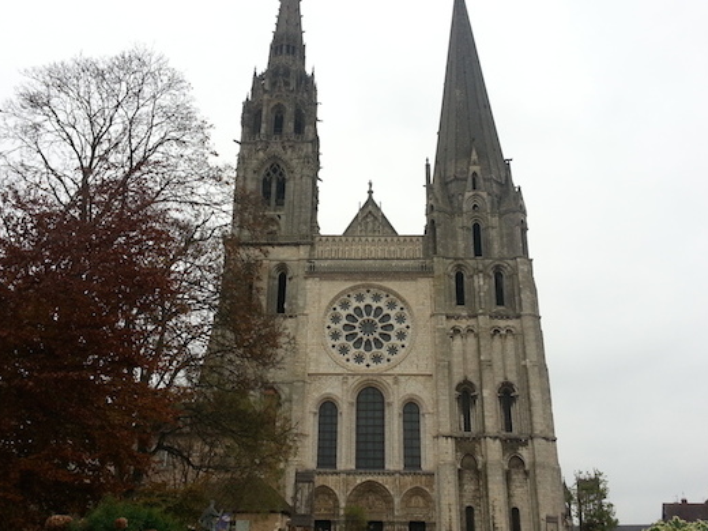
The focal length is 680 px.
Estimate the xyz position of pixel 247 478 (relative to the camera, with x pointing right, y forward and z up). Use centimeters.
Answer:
(-256, 1635, -512)

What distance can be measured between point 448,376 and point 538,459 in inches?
199

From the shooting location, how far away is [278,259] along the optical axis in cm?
3241

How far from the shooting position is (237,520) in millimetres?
17746

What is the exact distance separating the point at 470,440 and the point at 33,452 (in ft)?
70.8

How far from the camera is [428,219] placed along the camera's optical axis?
112 ft

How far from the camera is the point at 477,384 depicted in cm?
2981

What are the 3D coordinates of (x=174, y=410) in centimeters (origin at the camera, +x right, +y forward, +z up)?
(-286, 1090, -232)

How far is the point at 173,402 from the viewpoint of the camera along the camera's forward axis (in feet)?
37.9

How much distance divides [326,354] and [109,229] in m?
20.3

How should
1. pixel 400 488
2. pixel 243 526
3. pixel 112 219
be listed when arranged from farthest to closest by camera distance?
pixel 400 488
pixel 243 526
pixel 112 219

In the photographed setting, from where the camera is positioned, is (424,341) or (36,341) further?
(424,341)

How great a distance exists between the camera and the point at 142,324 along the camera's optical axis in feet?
40.2

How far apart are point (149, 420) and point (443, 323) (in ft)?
68.9

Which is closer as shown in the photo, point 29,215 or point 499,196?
point 29,215

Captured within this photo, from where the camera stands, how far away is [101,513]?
27.7 ft

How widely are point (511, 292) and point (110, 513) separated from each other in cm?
2570

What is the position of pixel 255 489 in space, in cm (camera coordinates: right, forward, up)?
(-271, 1876, -617)

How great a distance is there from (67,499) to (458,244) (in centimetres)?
2500

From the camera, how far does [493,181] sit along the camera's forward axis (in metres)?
34.7

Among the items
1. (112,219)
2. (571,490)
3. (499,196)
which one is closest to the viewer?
(112,219)

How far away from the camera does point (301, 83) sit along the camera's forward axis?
3840cm

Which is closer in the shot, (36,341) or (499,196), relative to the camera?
(36,341)
